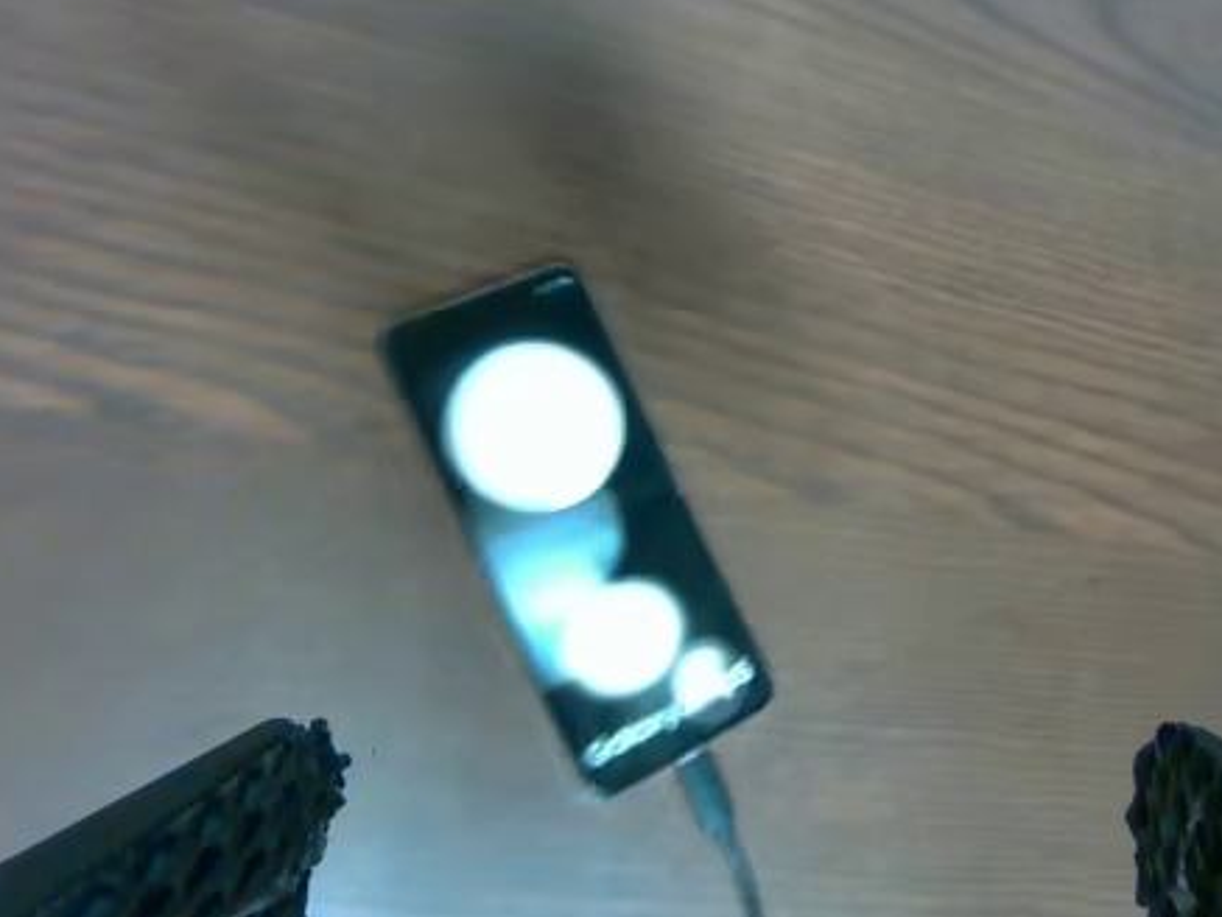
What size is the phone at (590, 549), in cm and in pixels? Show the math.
Physical size ≈ 16.3 cm
Endpoints: (470, 297), (688, 754)
Size in the image = √((688 − 470)² + (754 − 297)²) = 506 px
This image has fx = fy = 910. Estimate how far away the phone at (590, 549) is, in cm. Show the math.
Distance = focal length × physical size / size in the image = 910 × 16.3 / 506 = 29.3 cm
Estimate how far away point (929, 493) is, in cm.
34.2
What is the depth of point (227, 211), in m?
0.283
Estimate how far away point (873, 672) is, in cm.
32.2
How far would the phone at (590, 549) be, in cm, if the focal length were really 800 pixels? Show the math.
Distance = focal length × physical size / size in the image = 800 × 16.3 / 506 = 25.8 cm
